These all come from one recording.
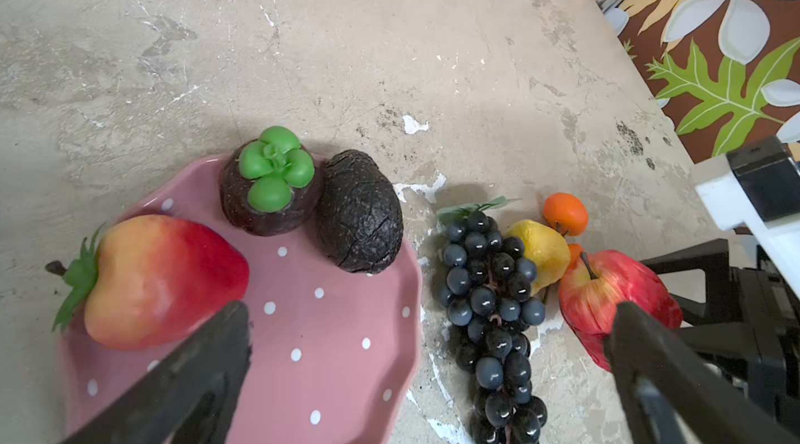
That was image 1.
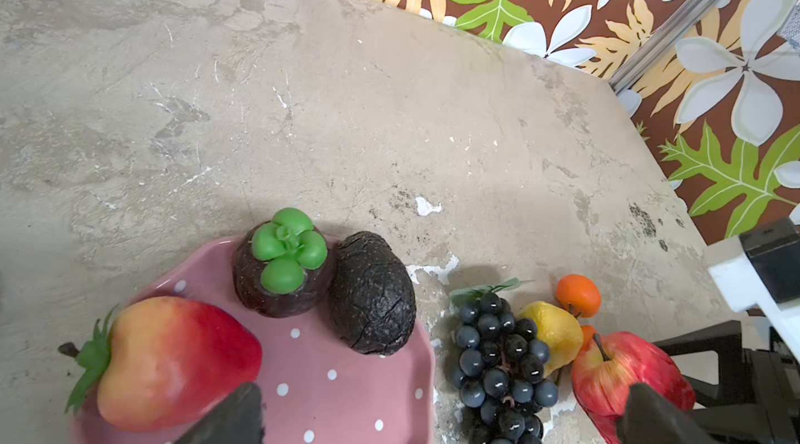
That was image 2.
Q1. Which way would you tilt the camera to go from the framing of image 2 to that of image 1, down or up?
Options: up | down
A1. down

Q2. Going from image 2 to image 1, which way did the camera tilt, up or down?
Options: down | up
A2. down

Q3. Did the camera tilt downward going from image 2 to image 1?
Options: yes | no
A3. yes

